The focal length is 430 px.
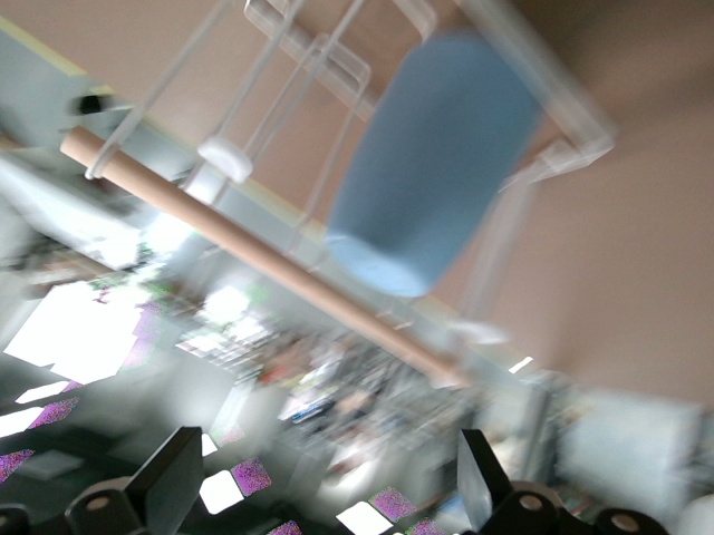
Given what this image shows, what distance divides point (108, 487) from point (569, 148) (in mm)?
308

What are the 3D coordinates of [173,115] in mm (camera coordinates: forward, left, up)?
(491, 214, 180)

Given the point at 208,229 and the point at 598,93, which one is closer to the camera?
the point at 208,229

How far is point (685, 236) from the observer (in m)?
0.323

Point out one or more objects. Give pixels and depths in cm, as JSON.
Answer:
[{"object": "white rack", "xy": [302, 67], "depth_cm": 32.9}, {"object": "light-blue cup", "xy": [435, 167], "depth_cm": 20.5}]

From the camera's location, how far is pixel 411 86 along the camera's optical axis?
0.230 m

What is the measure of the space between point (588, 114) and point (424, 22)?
0.113 meters

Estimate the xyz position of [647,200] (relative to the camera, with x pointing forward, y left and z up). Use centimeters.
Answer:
(30.4, -20.4, 5.1)

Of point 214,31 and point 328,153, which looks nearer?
point 214,31

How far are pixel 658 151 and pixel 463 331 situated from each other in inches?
6.65

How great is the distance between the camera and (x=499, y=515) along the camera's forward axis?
99 mm

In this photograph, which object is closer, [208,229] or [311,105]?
[208,229]

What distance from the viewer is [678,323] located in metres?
0.442

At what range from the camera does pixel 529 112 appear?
0.245 m

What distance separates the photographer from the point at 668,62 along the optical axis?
214 mm

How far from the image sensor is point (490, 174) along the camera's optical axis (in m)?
0.220

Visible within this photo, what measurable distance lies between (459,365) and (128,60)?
423 millimetres

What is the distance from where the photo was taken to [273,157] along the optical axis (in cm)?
49.3
